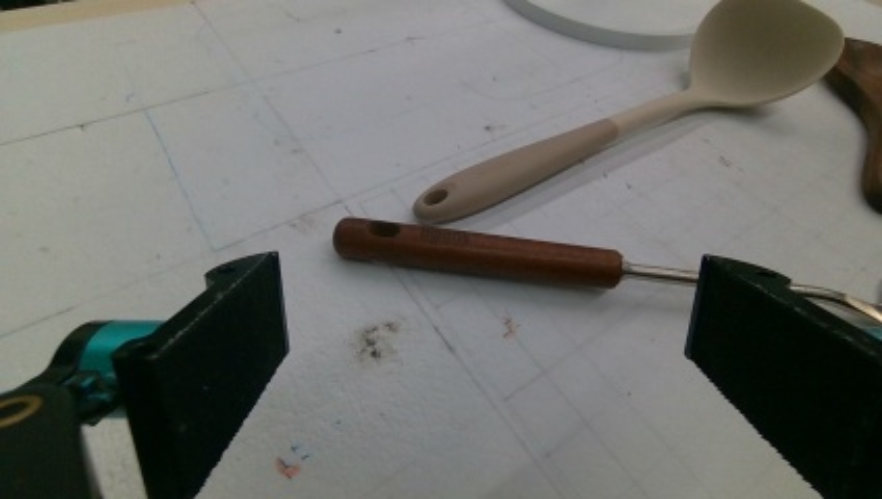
Tip to tip, the handle at (421, 246) measures about 5 in.
The handle at (421, 246) and the beige ladle at (766, 44) sit about 11 in from each other.
Of the handle at (421, 246) and the beige ladle, the one sitting further away is the beige ladle.
